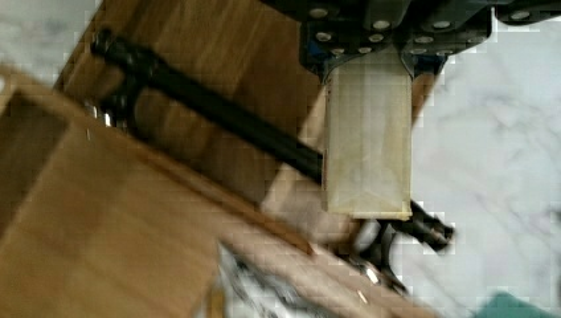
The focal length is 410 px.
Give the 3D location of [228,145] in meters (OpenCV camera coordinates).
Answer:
(-0.055, -0.009, 0.380)

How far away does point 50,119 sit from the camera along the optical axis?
13.56 inches

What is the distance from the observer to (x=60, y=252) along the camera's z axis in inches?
14.08

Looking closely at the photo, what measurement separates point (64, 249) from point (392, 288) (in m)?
0.28

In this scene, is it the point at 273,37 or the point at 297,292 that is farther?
the point at 273,37

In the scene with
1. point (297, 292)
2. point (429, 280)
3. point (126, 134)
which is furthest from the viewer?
point (429, 280)

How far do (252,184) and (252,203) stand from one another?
0.02 m

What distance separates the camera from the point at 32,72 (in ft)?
1.31

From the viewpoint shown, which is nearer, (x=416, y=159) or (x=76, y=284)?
(x=76, y=284)

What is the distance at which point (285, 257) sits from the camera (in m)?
0.35

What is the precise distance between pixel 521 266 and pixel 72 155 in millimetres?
424

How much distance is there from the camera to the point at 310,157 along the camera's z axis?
1.027 ft

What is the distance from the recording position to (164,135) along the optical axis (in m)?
0.38

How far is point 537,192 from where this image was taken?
1.280 ft

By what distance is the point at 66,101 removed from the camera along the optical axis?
0.930ft

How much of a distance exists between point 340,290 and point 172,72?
8.89 inches

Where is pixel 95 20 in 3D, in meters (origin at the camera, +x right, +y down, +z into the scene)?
(-0.183, -0.129, 0.393)

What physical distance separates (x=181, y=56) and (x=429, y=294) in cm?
32.0

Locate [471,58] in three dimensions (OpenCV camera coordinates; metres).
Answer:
(0.183, -0.095, 0.405)

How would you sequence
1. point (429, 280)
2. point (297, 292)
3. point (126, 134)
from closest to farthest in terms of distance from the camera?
point (126, 134), point (297, 292), point (429, 280)

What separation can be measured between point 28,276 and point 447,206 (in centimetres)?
38.4

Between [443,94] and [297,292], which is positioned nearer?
[297,292]

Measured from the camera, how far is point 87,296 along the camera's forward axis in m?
0.35
